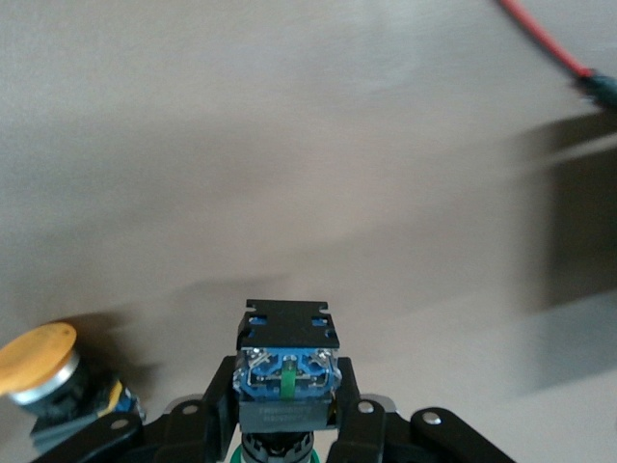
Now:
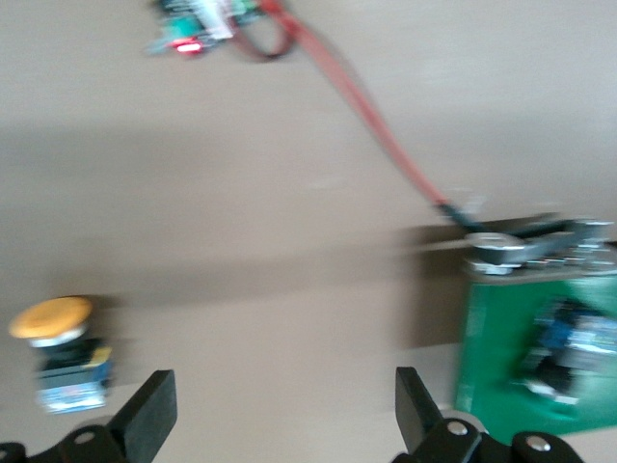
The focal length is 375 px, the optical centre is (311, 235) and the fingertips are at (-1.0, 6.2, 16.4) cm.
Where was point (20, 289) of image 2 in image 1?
out of view
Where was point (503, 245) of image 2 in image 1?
out of view
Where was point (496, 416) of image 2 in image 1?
out of view
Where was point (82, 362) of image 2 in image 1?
[85, 412]
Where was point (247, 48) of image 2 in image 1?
out of view
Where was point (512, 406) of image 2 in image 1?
out of view
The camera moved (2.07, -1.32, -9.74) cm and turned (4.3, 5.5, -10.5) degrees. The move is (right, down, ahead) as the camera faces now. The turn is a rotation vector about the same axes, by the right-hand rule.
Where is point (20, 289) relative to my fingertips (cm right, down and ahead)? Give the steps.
In image 1: out of view, so can't triangulate
Depth ≈ 25.7 cm
Right of the camera ≈ -20.2 cm
Down from the camera ≈ 3.8 cm
From the fingertips = (right, down, depth) - fingertips = (-20.2, 3.8, 25.7) - (-1.0, 6.2, 16.4) = (-19.2, -2.4, 9.3) cm
Between the fingers? no
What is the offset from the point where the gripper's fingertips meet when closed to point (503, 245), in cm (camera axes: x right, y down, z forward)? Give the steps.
In image 1: out of view, so can't triangulate
Depth ≈ 23.7 cm
Right of the camera ≈ 12.3 cm
Down from the camera ≈ 0.6 cm
From the fingertips = (right, down, depth) - fingertips = (12.3, 0.6, 23.7) - (-1.0, 6.2, 16.4) = (13.3, -5.6, 7.3) cm
Between the fingers? no
